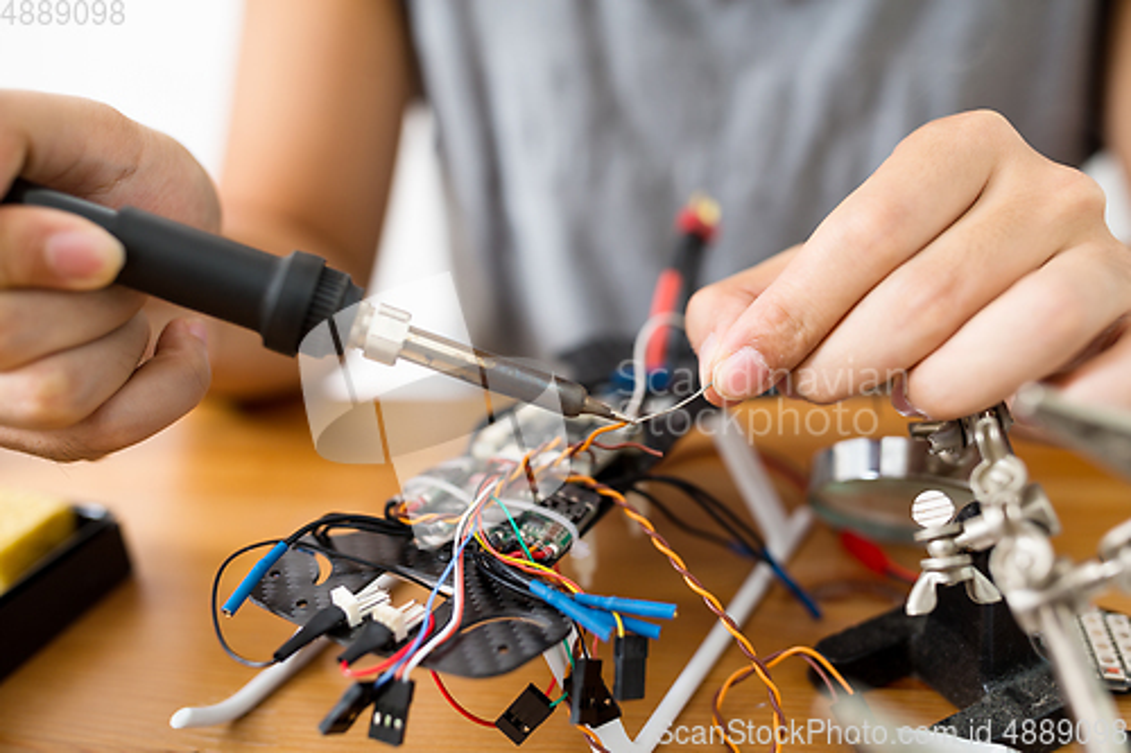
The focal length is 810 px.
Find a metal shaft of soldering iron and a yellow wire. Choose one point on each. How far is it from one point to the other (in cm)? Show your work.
Metal shaft of soldering iron: at (501, 376), depth ≈ 21.4 cm
Yellow wire: at (530, 564), depth ≈ 21.0 cm
Gap in the image plane ≈ 4.9 cm
Depth gap = 21.4 - 21.0 = 0.4 cm
Straight-line distance = sqrt(gap in the image plane^2 + depth gap^2) = sqrt(4.9^2 + 0.4^2) = 4.9 cm
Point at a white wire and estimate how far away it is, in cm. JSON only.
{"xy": [455, 586], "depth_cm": 20.0}
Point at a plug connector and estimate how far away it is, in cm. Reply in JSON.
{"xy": [629, 607], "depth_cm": 19.8}
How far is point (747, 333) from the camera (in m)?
0.219
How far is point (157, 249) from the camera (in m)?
0.199
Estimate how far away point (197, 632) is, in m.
0.277
